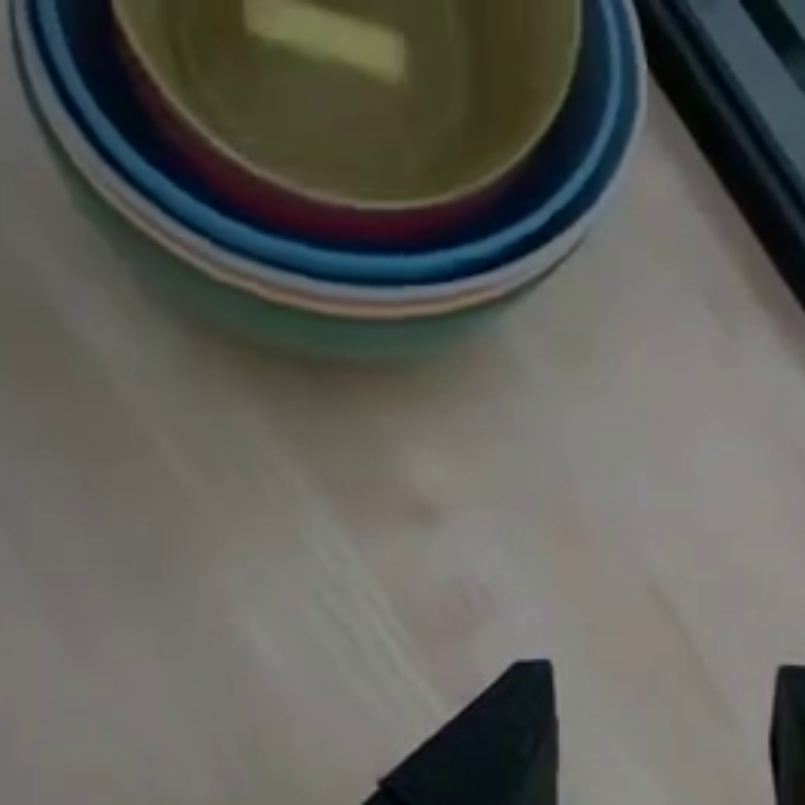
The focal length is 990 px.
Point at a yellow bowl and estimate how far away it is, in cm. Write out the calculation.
Location: (356, 101)
Edge pixels: (162, 115), (554, 115)
Span in the image = 554 - 162 = 392 px
True span ≈ 10.5 cm
Depth = focal length * true span / span in the image = 990 * 10.5 / 392 = 26.5 cm
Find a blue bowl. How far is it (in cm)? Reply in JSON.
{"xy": [554, 192], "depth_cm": 28.1}
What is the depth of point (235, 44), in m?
0.275
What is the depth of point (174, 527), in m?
0.298
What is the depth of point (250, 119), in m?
0.272
